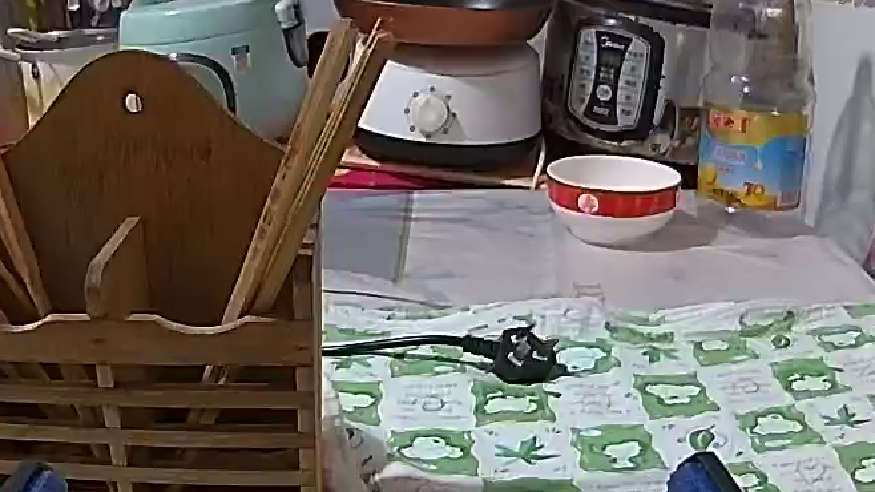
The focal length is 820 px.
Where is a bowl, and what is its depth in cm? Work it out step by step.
Location: (607, 201)
Edge pixels: (551, 200), (676, 200)
Size in the image = 676 - 551 = 125 px
True size: about 10.8 cm
Distance from the camera = focal length * true size / size in the image = 820 * 10.8 / 125 = 70.8 cm
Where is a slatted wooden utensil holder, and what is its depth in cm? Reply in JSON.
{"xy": [185, 471], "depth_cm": 28.4}
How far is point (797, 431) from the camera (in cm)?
38.5
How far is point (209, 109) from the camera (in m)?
0.301
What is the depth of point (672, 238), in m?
0.689
